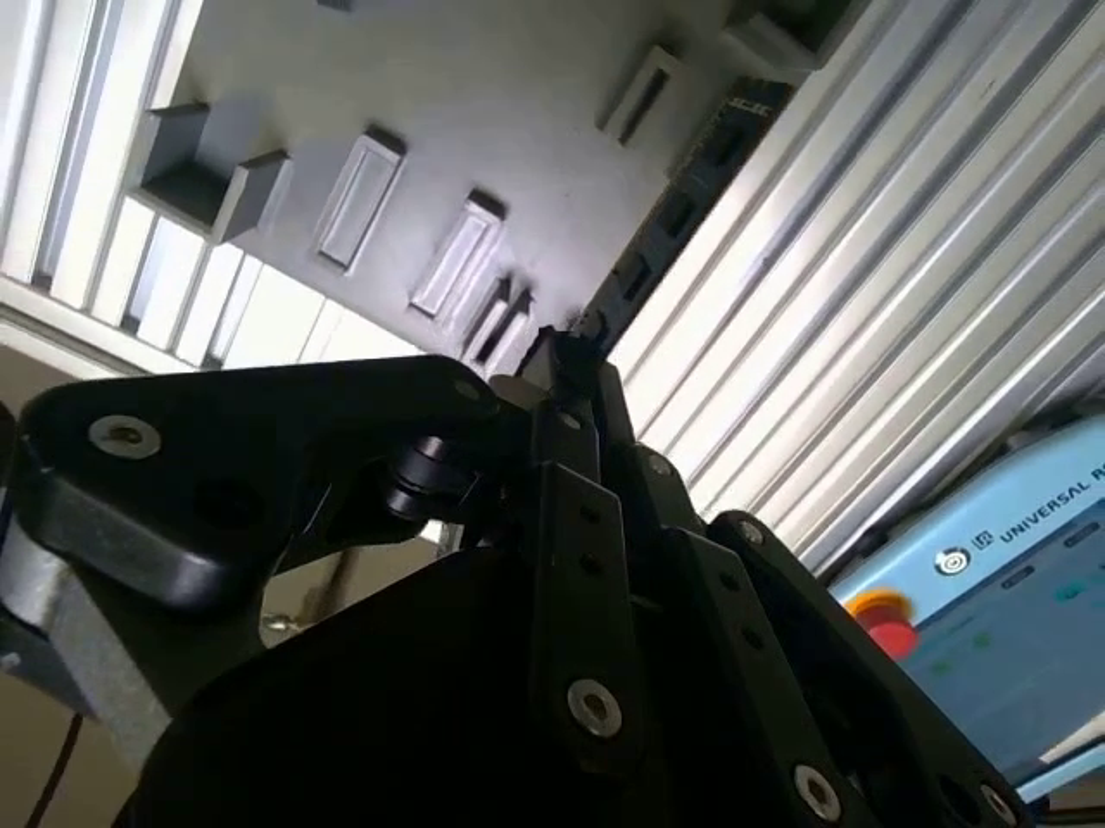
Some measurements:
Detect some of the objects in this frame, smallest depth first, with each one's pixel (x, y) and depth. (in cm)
gray rectangular block: [637, 99]; 25.2 cm
gray rectangular block: [365, 183]; 27.4 cm
gray rectangular block: [473, 237]; 28.5 cm

